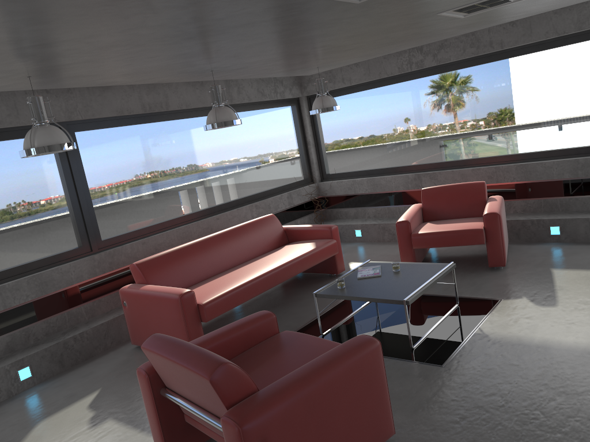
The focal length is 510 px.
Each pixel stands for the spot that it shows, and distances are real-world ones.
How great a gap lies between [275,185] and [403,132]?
2182 mm

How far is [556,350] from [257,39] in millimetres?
3223

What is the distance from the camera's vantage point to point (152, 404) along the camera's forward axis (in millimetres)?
3123

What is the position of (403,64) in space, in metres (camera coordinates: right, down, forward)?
(1.58, -2.28, 7.41)

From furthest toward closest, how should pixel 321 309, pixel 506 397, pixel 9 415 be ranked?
pixel 321 309
pixel 9 415
pixel 506 397

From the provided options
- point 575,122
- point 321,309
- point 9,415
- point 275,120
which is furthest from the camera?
point 275,120

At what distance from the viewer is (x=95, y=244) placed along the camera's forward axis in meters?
5.81

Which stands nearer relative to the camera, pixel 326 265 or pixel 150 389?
pixel 150 389

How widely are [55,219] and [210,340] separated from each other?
10.1 ft

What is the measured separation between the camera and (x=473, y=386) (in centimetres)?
350

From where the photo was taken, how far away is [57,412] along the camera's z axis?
4241 mm

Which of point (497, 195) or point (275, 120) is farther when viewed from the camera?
point (275, 120)

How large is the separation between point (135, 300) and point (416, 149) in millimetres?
4792

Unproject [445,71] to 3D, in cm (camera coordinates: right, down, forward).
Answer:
(212, -211, 719)

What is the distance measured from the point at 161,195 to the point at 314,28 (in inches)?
138

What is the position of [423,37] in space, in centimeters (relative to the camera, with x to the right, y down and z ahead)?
(136, -195, 541)

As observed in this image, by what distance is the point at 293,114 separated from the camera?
342 inches

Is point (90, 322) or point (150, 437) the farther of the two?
point (90, 322)

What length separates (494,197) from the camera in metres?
6.34

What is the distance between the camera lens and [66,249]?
5627mm

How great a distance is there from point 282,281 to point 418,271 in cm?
152

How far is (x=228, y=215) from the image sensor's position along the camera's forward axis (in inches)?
287

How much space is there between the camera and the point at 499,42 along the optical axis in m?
6.55
